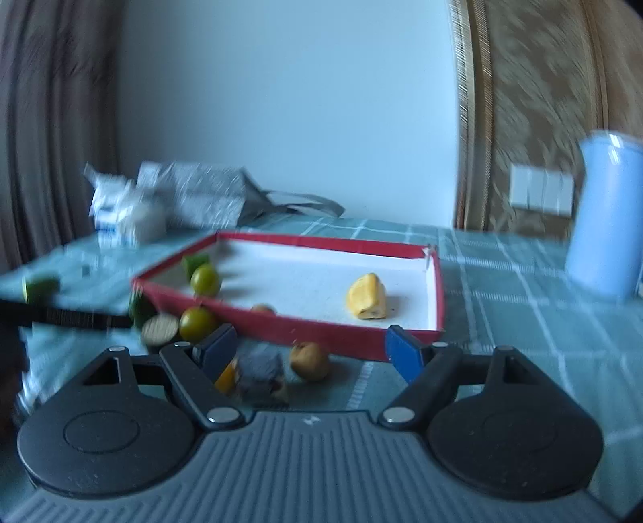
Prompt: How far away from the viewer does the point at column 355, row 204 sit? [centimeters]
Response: ~78.2 centimeters

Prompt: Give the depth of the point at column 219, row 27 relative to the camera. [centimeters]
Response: ~72.5 centimeters

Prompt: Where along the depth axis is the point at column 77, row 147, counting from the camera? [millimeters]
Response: ~785 millimeters

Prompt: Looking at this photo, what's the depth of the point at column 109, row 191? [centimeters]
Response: ~48.8 centimeters

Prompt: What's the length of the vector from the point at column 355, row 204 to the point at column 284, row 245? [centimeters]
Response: ~40.3 centimeters

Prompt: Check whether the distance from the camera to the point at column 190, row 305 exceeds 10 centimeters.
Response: Yes

